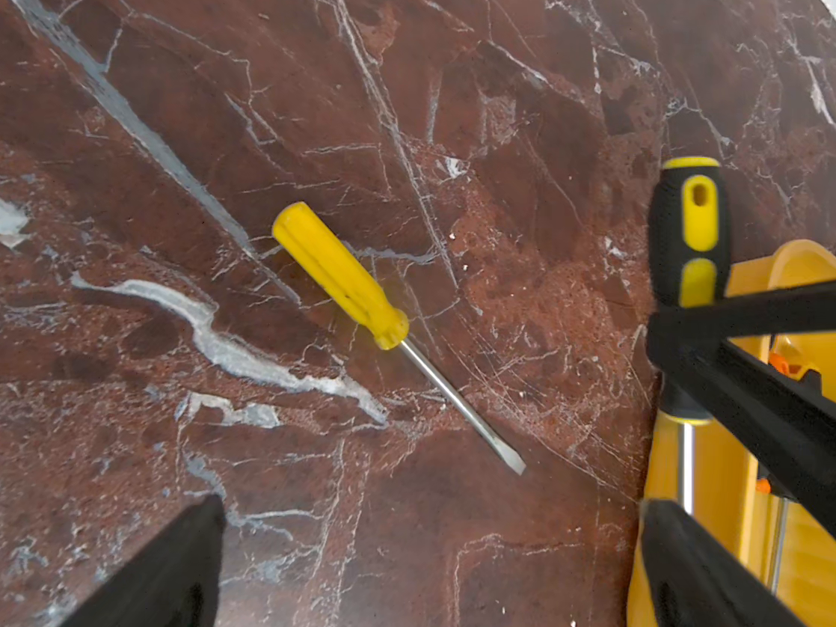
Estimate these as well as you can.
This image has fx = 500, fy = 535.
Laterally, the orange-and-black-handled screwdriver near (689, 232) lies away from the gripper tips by 3.3 inches right.
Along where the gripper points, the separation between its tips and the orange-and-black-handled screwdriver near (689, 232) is 3.4 inches.
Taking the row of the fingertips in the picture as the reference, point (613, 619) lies below it.
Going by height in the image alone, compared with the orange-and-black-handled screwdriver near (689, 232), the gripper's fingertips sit lower.
